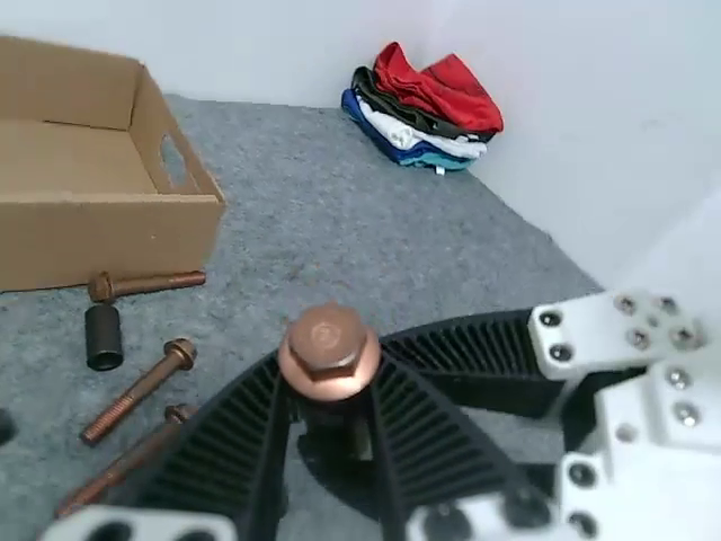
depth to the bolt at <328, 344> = 10.6 cm.
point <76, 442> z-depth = 25.0 cm.
